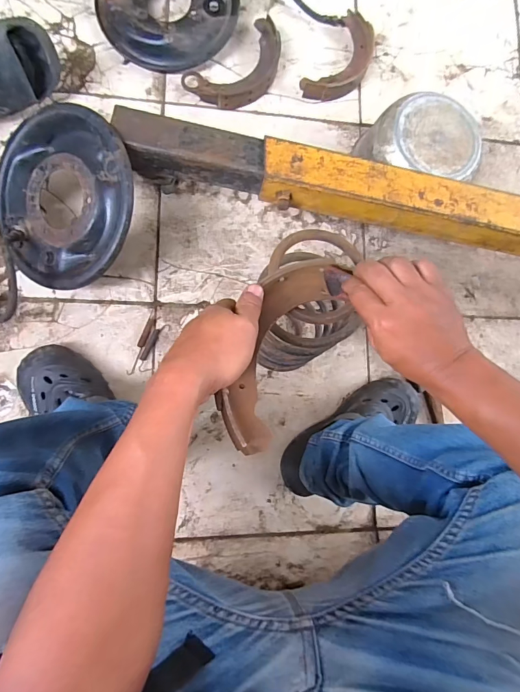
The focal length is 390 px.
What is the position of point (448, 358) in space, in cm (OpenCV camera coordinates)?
(16.3, 1.1, 33.4)

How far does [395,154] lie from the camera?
673 millimetres

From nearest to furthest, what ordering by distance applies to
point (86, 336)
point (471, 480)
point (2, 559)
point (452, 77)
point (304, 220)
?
point (2, 559) → point (471, 480) → point (86, 336) → point (304, 220) → point (452, 77)

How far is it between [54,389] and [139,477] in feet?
1.402

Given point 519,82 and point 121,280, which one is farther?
point 519,82

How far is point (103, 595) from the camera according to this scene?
0.213 m

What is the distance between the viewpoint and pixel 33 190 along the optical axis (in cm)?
62.1

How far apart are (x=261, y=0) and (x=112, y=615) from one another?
3.438 ft

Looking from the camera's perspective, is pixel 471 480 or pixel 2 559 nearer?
pixel 2 559

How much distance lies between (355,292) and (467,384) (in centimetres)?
12.4

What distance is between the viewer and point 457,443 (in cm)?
44.4

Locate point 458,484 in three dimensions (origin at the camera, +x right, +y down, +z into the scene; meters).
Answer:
(0.205, 0.143, 0.398)

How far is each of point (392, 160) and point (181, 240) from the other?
40.3 centimetres

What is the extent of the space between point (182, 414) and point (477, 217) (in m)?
0.599

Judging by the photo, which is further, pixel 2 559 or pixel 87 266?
pixel 87 266

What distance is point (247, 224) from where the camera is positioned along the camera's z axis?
2.433 ft

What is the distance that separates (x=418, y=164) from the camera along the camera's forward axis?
0.673m

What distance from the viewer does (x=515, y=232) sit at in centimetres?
64.4

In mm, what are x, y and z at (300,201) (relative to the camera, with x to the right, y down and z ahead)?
(66, -235, 626)

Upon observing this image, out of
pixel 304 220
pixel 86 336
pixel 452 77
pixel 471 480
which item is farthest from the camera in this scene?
pixel 452 77

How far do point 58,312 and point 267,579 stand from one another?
586 millimetres

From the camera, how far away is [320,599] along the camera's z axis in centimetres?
36.3

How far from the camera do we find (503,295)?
81.6 centimetres
